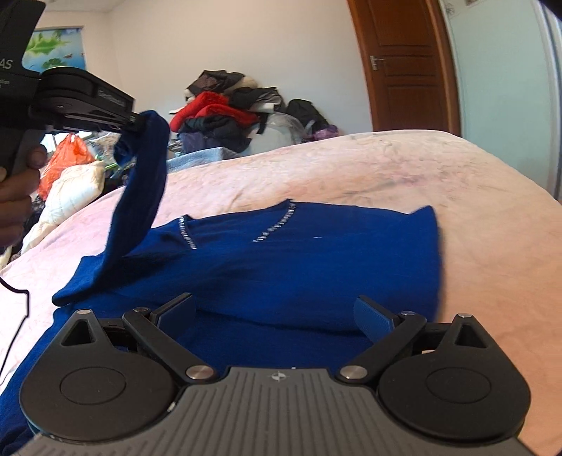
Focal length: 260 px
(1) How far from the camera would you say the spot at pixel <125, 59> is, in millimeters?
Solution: 2205 mm
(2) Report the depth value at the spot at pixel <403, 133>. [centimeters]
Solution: 61.4 cm
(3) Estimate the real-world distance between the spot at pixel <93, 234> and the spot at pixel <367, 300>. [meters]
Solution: 0.598 m
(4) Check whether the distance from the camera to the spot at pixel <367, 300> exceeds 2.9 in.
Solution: Yes
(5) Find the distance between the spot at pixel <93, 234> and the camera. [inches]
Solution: 19.4 in
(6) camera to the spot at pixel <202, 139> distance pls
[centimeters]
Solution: 175.3 cm
